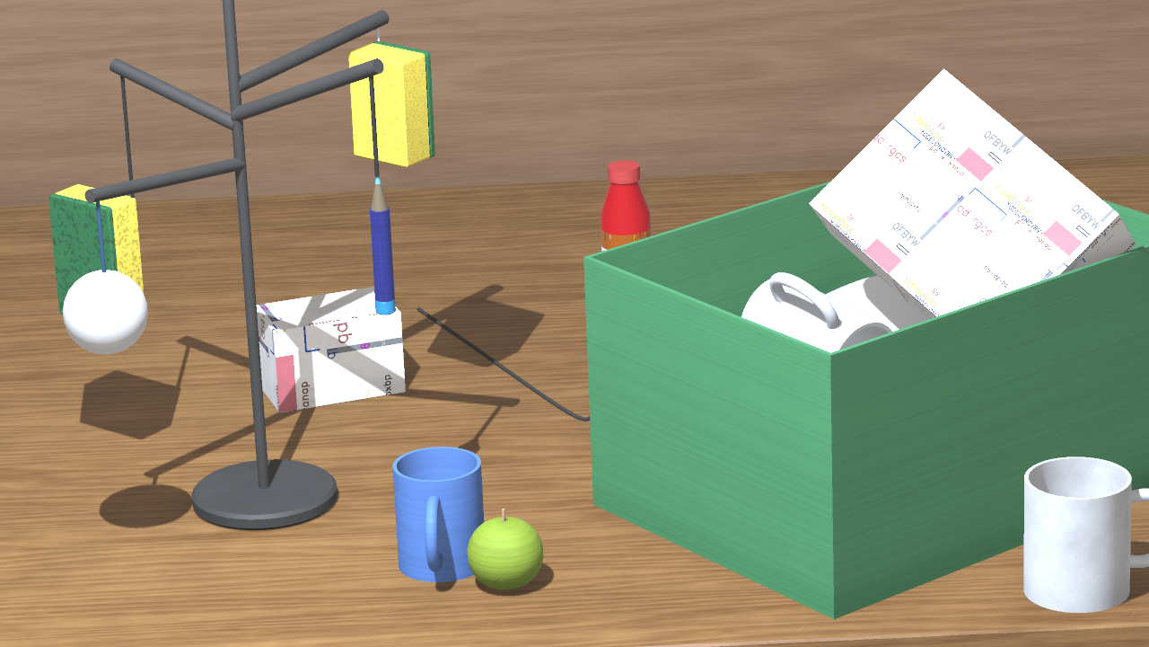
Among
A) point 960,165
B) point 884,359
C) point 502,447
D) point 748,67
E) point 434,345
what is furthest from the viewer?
point 748,67

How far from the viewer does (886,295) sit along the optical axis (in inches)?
125.15

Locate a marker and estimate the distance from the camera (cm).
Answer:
(381, 252), 295.0 cm

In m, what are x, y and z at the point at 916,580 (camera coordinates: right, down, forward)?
(0.270, 0.202, 2.926)

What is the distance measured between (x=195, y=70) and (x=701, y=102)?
0.52 metres

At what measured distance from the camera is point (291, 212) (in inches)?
150.42

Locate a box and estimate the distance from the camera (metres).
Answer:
(328, 350), 3.310 metres

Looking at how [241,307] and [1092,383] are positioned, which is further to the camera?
[241,307]

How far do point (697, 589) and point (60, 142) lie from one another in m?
1.17

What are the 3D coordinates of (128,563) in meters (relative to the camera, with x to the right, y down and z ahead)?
(-0.363, 0.196, 3.025)

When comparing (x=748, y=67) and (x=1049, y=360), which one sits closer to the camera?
(x=1049, y=360)

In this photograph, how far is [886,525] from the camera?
2.89m

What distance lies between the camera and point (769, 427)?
113.46 inches

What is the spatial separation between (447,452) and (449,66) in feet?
2.98

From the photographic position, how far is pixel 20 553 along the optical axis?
3.05 metres

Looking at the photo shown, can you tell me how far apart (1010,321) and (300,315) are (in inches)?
28.08

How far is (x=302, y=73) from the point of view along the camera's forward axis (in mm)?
3828

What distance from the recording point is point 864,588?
2891mm

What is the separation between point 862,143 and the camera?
3.87m
